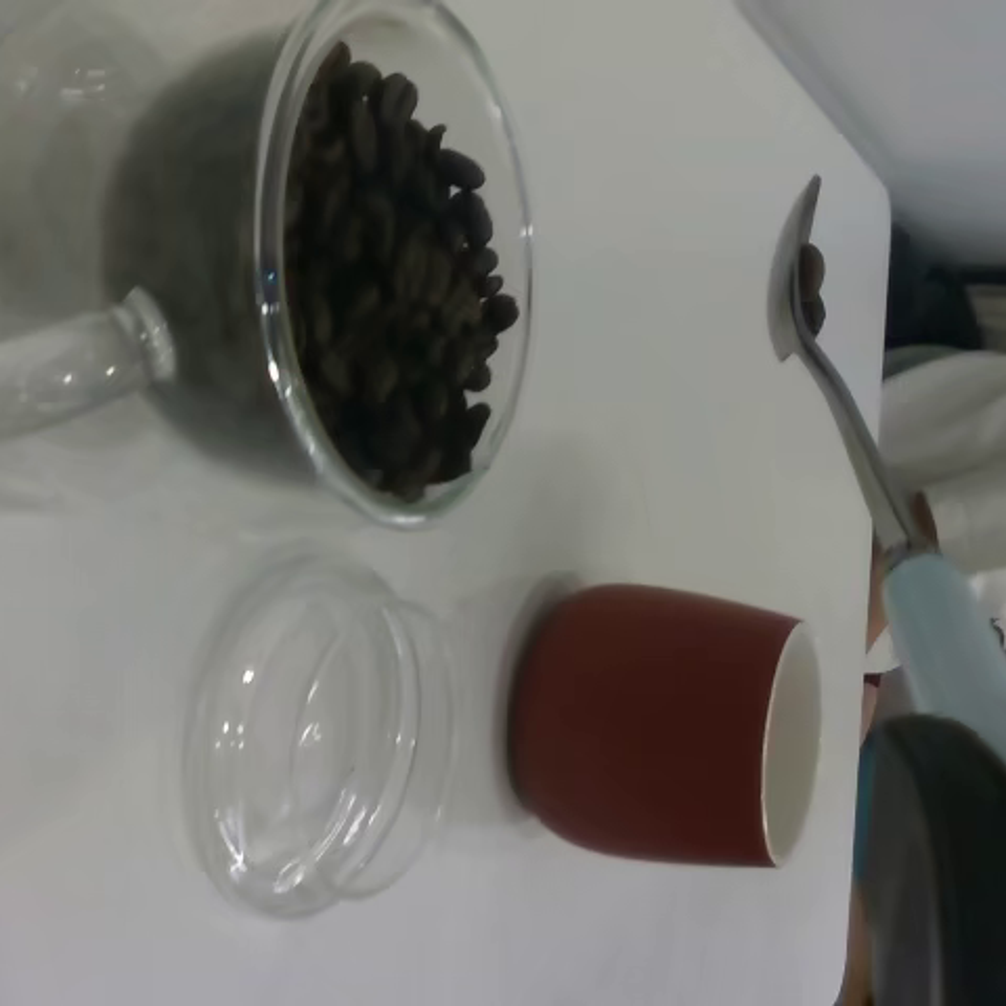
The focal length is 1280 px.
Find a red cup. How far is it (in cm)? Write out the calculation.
Position in the image: (663, 732)
Opposite edges: (646, 857), (684, 594)
Size in pixels = √((684 - 646)² + (857 - 594)²) = 266 px
True size ≈ 8.7 cm
Depth = focal length · true size / size in pixels = 1280 · 8.7 / 266 = 41.9 cm
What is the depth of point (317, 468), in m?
0.20
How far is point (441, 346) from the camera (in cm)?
22.8
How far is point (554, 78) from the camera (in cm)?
43.0
